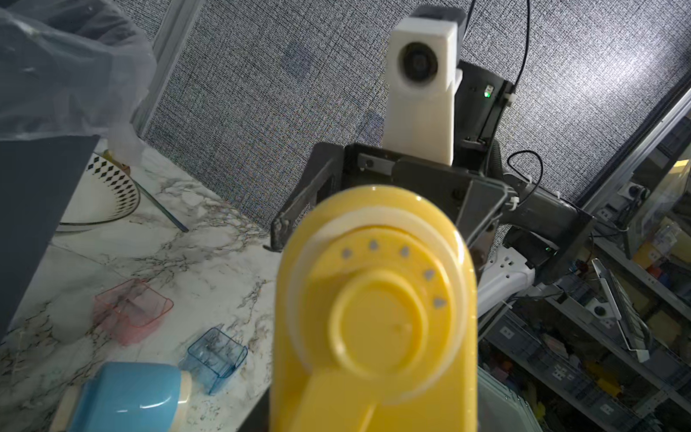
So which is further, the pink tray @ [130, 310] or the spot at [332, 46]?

The spot at [332, 46]

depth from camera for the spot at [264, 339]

17.5 inches

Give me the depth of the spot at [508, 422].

2.8 inches

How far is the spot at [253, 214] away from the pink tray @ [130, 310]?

16.9 inches

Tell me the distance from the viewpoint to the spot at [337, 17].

25.2 inches

